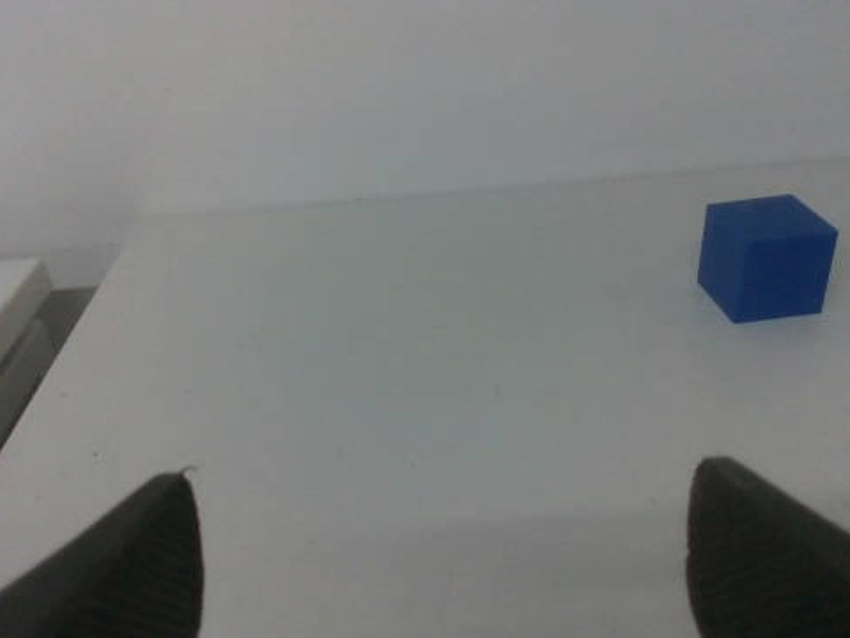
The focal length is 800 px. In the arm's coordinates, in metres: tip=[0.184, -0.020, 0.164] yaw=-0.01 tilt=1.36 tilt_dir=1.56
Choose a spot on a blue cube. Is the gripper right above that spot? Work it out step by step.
Blue cube: at (765, 240)
Going straight down, the gripper lands: below the image
Error right in the image ≈ 0.170 m
Error up in the image ≈ 0.279 m
Image right, in the arm's axes = (cos(yaw), sin(yaw)) = (cos(-0.01), sin(-0.01)) = (1.000, -0.010)
Image up, in the arm's axes = (-sin(yaw), cos(yaw)) = (0.010, 1.000)
Move = error right × image right + error up × image up = 0.170 × (1.000, -0.010) + 0.279 × (0.010, 1.000) = (0.173, 0.277) m
New position = tip + move = (0.184, -0.020) + (0.173, 0.277) = (0.357, 0.257) m
Distance to move = √(0.173² + 0.277²) = 0.327 m
Lined up (within 0.02 m)? 0.327 ≥ 0.02, so no
